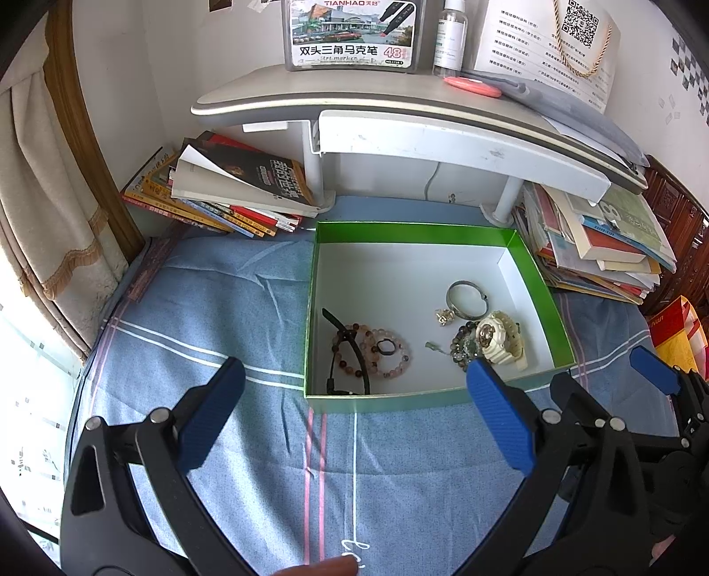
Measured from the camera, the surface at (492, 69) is 21.7 cm away.
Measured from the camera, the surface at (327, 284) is 34.1 cm away.
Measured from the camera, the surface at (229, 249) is 37.4 cm away.
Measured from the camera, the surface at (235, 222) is 36.7 cm away.
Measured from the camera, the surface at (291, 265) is 36.2 cm away.
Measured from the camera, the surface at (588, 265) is 28.1 cm away.
